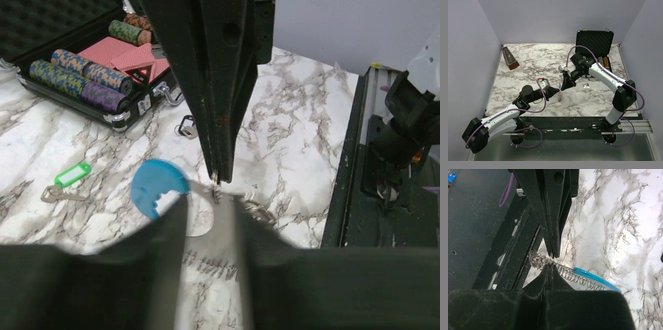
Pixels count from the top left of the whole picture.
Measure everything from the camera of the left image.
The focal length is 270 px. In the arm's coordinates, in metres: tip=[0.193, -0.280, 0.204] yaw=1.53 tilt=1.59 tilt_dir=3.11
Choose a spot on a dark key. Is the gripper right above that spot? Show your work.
Dark key: pixel (185, 127)
Where the gripper would land: (197, 297)
Error right in the picture ≈ -0.037 m
Error up in the picture ≈ 0.258 m
Picture right, in the arm's axes = (cos(yaw), sin(yaw)) = (cos(1.53), sin(1.53)) = (0.041, 0.999)
Picture up, in the arm's axes = (-sin(yaw), cos(yaw)) = (-0.999, 0.041)
Move = error right × picture right + error up × picture up = -0.037 × (0.041, 0.999) + 0.258 × (-0.999, 0.041) = (-0.259, -0.026) m
Goal = tip + move = (0.193, -0.280) + (-0.259, -0.026) = (-0.066, -0.306) m
Length of the move = √((-0.259)² + (-0.026)²) = 0.260 m
Lined up (within 0.02 m)? 0.260 ≥ 0.02, so no
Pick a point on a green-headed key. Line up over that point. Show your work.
Green-headed key: pixel (72, 173)
Where the gripper would land: (197, 297)
Error right in the picture ≈ -0.180 m
Error up in the picture ≈ 0.149 m
Picture right, in the arm's axes = (cos(yaw), sin(yaw)) = (cos(1.53), sin(1.53)) = (0.041, 0.999)
Picture up, in the arm's axes = (-sin(yaw), cos(yaw)) = (-0.999, 0.041)
Move = error right × picture right + error up × picture up = -0.180 × (0.041, 0.999) + 0.149 × (-0.999, 0.041) = (-0.156, -0.174) m
Goal = tip + move = (0.193, -0.280) + (-0.156, -0.174) = (0.037, -0.454) m
Length of the move = √((-0.156)² + (-0.174)²) = 0.234 m
Lined up before the move (within 0.02 m)? 0.234 ≥ 0.02, so no
